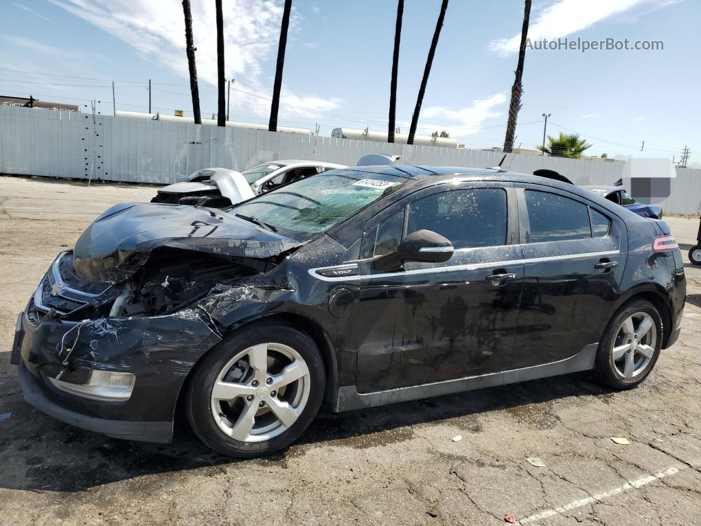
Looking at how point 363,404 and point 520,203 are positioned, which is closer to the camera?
point 363,404

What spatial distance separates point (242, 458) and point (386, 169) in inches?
90.7

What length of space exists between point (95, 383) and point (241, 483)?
0.89 meters

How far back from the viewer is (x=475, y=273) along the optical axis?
3.42m

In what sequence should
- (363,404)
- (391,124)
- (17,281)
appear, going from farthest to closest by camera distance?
(391,124) > (17,281) > (363,404)

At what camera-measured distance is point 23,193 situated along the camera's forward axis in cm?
1484

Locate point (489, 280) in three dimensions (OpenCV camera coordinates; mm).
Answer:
(904, 116, 3461)

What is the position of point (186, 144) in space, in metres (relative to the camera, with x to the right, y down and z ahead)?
(-6.25, -4.52, 20.27)

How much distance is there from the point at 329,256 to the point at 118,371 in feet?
4.10

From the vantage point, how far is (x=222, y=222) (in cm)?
335

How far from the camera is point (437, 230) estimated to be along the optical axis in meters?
3.44

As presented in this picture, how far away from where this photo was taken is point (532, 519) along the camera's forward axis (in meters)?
2.64

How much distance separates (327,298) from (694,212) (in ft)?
109

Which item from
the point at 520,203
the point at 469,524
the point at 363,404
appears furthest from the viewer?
the point at 520,203

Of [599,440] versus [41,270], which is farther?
[41,270]

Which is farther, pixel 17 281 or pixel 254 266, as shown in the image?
pixel 17 281

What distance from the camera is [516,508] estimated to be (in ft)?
8.93

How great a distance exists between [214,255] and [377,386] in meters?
1.24

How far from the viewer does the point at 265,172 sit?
30.5 ft

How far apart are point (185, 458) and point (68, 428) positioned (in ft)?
2.52

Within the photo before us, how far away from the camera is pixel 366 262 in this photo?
312 centimetres

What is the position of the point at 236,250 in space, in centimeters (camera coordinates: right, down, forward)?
(-61, -7, 286)

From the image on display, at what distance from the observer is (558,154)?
2964 cm
